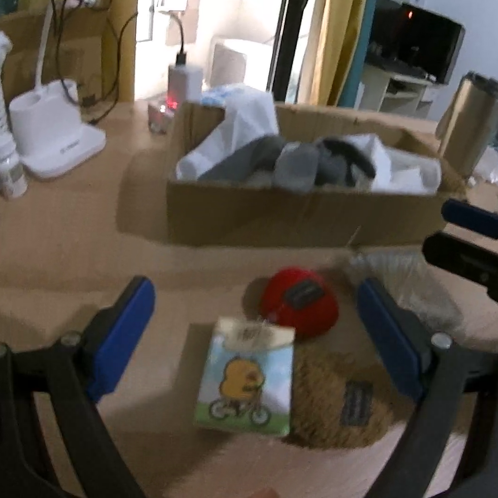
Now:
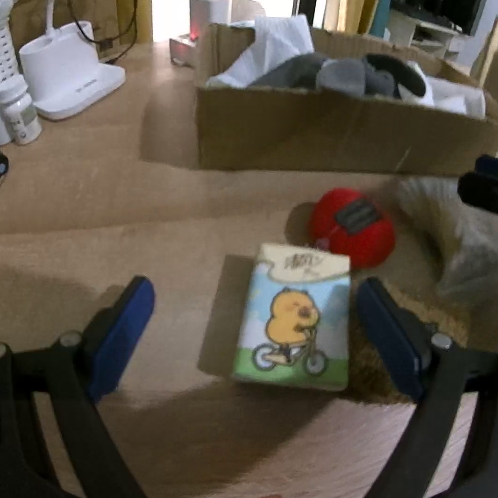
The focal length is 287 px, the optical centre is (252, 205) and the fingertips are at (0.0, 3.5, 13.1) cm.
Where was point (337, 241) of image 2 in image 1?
[285, 315]
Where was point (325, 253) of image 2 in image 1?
[274, 326]
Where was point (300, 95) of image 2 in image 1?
[255, 191]
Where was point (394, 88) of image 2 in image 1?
[347, 173]
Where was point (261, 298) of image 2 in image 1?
[216, 363]
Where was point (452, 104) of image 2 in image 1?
[407, 178]
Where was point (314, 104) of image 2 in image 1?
[267, 198]
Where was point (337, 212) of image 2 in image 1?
[286, 290]
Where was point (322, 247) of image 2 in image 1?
[271, 320]
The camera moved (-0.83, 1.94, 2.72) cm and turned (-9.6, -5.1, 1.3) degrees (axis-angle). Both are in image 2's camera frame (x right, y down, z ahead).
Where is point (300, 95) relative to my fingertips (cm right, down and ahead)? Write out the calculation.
In image 1: (255, 191)
Lens distortion: too large to triangulate
Depth ≈ 14.2 cm
Right of the camera ≈ 2.5 cm
Down from the camera ≈ -5.8 cm
From the fingertips = (right, down, depth) - fingertips = (2.5, -5.8, 14.2) - (0.0, 3.5, 13.1) = (2.5, -9.3, 1.1) cm
Between the fingers? no
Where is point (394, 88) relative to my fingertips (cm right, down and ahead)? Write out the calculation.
In image 1: (347, 173)
Lens distortion: too large to triangulate
Depth ≈ 16.3 cm
Right of the camera ≈ 9.5 cm
Down from the camera ≈ -7.8 cm
From the fingertips = (right, down, depth) - fingertips = (9.5, -7.8, 16.3) - (0.0, 3.5, 13.1) = (9.5, -11.3, 3.2) cm
Between the fingers? no
